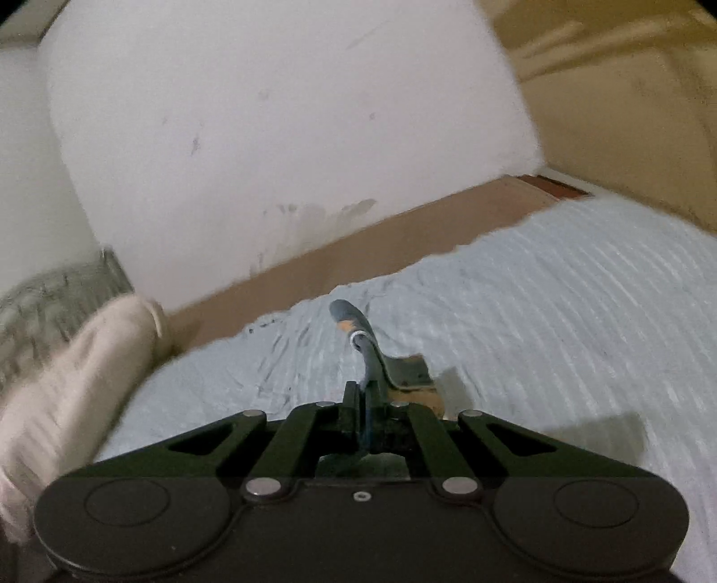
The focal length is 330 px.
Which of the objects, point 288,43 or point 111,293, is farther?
point 111,293

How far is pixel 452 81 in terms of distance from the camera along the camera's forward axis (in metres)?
1.02

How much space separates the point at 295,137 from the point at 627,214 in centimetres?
120.7

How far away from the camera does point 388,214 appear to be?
132.9 centimetres

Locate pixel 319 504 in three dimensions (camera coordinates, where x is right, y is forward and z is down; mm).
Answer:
(-7, 50, 34)

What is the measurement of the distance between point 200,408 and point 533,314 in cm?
52.9

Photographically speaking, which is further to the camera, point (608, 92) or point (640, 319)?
point (608, 92)

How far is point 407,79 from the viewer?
3.436 ft

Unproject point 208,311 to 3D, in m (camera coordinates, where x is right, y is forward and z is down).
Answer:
(-0.663, 1.335, 0.022)

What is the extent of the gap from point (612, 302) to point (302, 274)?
1.00 meters

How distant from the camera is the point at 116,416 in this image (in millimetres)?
657

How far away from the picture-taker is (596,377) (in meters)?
0.23

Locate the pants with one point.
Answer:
(407, 372)

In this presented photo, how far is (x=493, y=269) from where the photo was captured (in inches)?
17.74

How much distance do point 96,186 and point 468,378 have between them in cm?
209.6

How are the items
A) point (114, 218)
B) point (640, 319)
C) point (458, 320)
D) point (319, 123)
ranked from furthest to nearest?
point (114, 218)
point (319, 123)
point (458, 320)
point (640, 319)

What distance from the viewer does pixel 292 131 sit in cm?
120.3

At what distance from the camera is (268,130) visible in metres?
1.21
